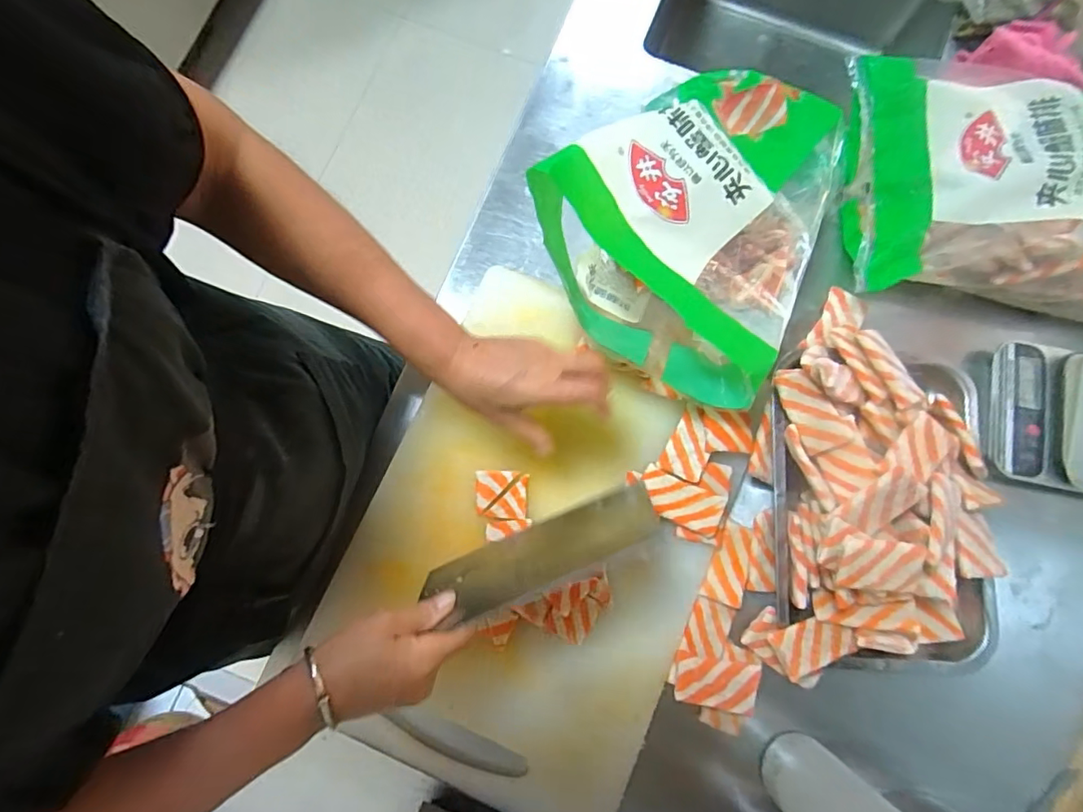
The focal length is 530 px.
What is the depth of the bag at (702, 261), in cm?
50.1
